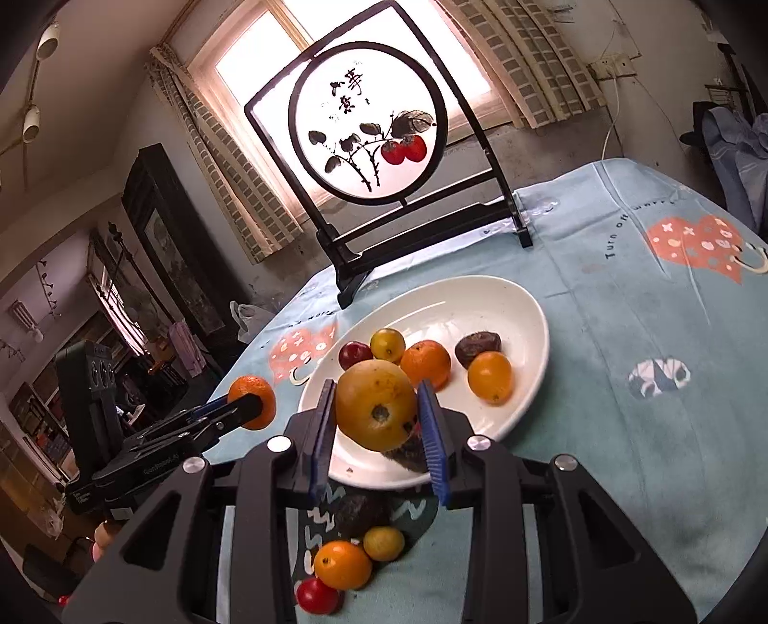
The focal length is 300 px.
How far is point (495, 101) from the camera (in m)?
0.77
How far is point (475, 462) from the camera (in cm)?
7.1
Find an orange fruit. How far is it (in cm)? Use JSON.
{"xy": [342, 564], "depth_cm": 13.1}
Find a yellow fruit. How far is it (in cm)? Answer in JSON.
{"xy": [384, 543], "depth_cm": 14.5}
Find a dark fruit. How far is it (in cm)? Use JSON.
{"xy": [360, 514], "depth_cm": 16.3}
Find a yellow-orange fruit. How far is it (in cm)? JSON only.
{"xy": [375, 403], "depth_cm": 10.7}
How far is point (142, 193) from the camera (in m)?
1.25
